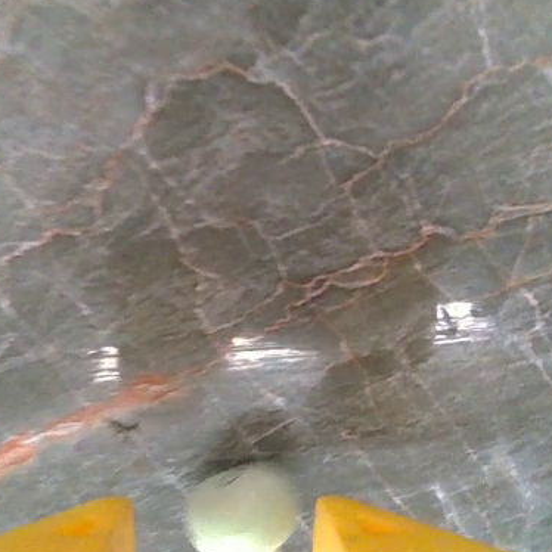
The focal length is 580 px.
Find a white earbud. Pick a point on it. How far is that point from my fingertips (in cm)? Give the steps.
Where the fingertips would meet: at (225, 523), depth ~ 9.3 cm
White earbud: at (242, 518), depth ~ 10.0 cm
Ahead = object depth - fingertip depth = 10.0 - 9.3 = 0.7 cm
Right of the fingertips ~ 0.3 cm
Down from the fingertips ~ 0.2 cm
Straight-line distance = sqrt(ahead**2 + right**2 + down**2) = sqrt(0.7**2 + 0.3**2 + 0.2**2) = 0.8 cm
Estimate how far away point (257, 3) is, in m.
0.07
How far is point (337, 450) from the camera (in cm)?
10.5
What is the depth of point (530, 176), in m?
0.08
